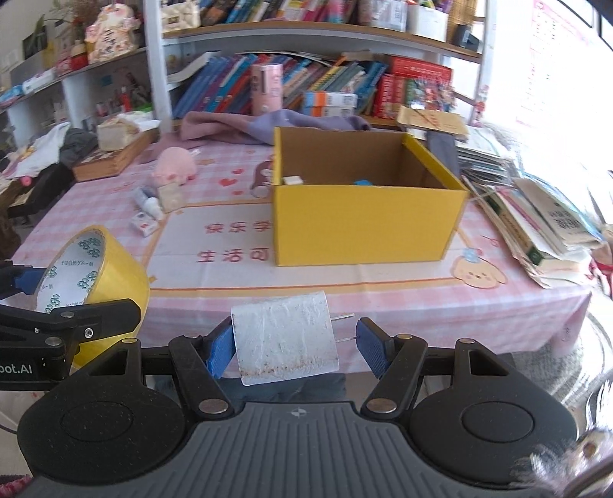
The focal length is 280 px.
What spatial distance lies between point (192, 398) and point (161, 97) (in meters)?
0.855

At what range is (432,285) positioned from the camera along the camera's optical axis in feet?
1.159

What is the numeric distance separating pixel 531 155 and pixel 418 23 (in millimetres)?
729

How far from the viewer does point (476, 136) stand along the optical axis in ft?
2.008

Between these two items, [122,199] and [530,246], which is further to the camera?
[122,199]

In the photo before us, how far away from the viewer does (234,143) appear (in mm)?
700

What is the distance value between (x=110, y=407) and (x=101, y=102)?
1.279 m

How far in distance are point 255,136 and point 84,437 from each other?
2.339ft

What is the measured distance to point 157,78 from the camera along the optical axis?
0.621m

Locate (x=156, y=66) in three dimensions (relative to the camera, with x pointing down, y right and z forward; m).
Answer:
(-0.523, -0.384, 0.595)

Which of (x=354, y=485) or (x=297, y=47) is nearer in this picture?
(x=354, y=485)

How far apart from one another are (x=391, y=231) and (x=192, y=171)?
411mm

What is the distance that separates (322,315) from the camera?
13.0 centimetres

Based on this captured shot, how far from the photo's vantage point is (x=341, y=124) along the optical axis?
700 millimetres

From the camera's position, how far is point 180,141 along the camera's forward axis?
660 mm

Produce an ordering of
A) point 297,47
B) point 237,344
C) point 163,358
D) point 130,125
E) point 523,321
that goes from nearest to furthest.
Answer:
point 163,358
point 237,344
point 523,321
point 130,125
point 297,47

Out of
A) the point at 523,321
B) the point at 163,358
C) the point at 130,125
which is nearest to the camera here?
the point at 163,358

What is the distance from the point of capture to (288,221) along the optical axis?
0.324m

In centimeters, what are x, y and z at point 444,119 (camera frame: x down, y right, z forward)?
(-35.8, 39.3, 62.1)

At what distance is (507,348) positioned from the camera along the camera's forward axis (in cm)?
41.1

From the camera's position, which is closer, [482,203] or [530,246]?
[530,246]

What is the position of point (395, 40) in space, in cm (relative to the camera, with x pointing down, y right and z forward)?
(-62.2, 28.7, 61.7)

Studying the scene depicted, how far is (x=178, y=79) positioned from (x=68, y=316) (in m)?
0.819
